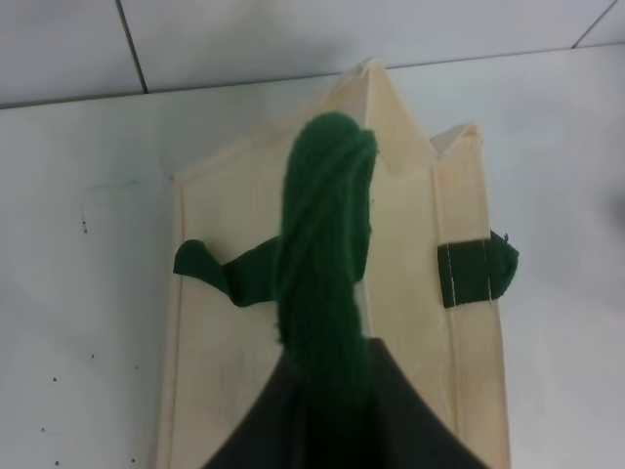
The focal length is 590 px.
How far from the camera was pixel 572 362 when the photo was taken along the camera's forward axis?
1.619 ft

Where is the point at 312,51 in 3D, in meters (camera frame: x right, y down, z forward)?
(0.001, -0.151, 0.500)

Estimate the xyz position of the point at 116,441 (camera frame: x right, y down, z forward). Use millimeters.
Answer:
(-146, 157, 448)

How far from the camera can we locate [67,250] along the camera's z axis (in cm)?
48.3

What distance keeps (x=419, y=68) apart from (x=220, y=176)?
0.706ft

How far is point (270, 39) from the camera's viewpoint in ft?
1.554

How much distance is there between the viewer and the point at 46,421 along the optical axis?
0.448m

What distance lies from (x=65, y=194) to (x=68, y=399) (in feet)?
0.535

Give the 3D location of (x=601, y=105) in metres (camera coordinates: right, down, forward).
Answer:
(0.270, -0.118, 0.559)

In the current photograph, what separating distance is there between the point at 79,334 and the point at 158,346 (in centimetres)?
6.1

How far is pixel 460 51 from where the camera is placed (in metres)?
0.542

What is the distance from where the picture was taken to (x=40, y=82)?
481 mm

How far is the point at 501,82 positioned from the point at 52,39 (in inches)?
15.08

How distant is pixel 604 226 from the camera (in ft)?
1.730

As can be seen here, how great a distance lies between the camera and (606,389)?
1.610 ft

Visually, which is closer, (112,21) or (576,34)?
(112,21)

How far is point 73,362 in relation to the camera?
46.1 centimetres

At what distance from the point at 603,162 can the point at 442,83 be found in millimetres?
161

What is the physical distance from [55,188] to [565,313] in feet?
1.438
